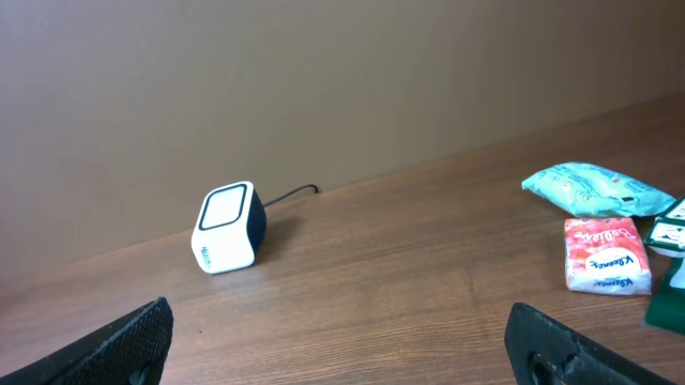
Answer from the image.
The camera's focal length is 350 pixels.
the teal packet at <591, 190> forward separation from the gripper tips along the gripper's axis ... 0.26 m
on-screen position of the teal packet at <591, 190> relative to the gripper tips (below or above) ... above
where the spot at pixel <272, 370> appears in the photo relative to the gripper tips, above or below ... below
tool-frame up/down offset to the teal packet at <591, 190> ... down: 0.08 m
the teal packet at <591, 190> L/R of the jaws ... right
